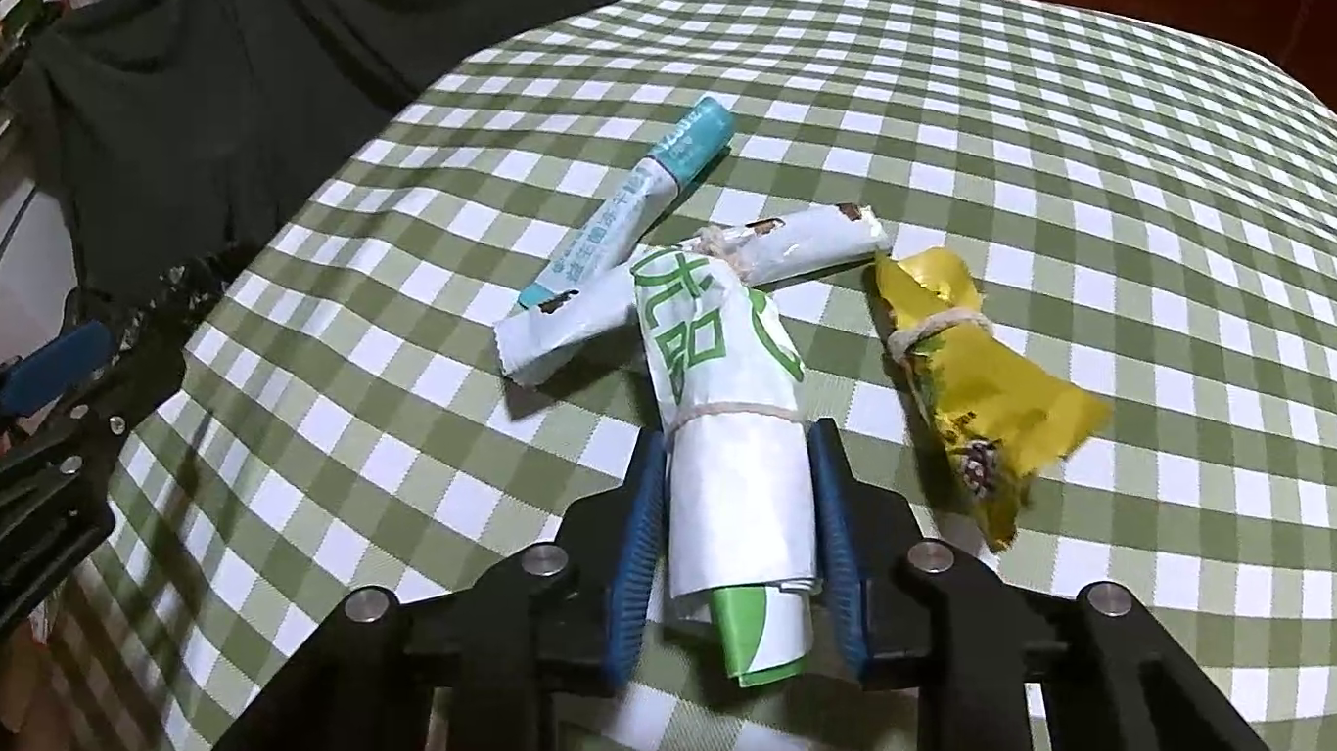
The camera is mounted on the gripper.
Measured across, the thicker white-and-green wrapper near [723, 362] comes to 2.4 centimeters.
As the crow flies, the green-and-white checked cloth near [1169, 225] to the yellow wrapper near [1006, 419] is 13.3 centimeters.
